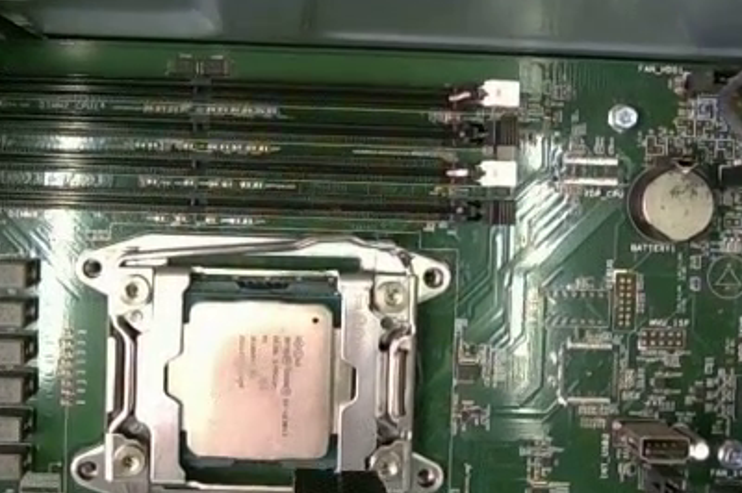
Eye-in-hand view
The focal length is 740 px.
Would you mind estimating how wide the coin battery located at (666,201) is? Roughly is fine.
2 centimeters
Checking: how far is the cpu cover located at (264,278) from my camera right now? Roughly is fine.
20 centimeters
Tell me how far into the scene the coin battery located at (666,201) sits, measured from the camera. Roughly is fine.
20 centimeters
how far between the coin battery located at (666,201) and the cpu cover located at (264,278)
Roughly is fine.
11 centimeters
